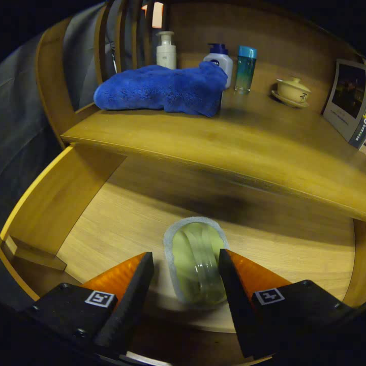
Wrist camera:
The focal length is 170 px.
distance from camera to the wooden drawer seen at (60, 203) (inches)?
7.3 inches

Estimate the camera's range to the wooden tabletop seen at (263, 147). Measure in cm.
15.0 centimetres

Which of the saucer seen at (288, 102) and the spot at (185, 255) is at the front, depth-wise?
the spot at (185, 255)

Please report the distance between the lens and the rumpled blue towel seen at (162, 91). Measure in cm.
16.0 centimetres

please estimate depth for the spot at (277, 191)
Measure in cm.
12.0 centimetres

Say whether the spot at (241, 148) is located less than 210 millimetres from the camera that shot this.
yes

